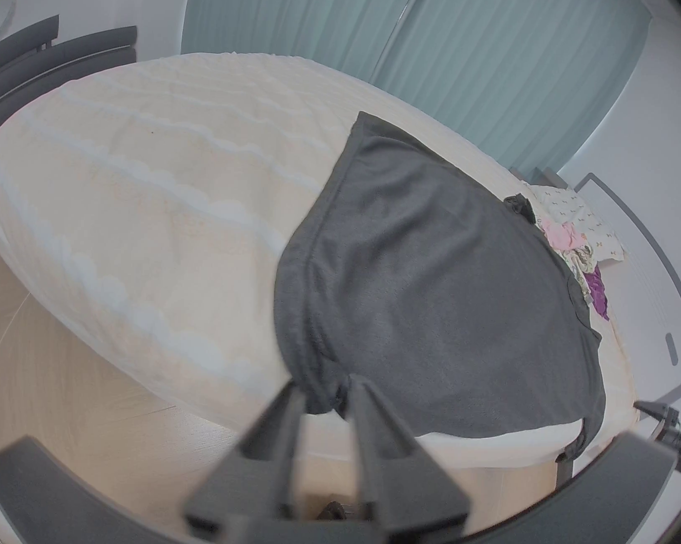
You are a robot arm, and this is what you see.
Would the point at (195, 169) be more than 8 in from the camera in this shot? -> No
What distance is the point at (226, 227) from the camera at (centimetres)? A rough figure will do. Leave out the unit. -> 12
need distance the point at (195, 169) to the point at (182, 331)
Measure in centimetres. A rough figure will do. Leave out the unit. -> 12
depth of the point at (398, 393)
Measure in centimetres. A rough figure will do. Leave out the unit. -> 11
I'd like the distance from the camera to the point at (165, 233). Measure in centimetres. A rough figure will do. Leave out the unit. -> 10
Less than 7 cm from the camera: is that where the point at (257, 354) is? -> No
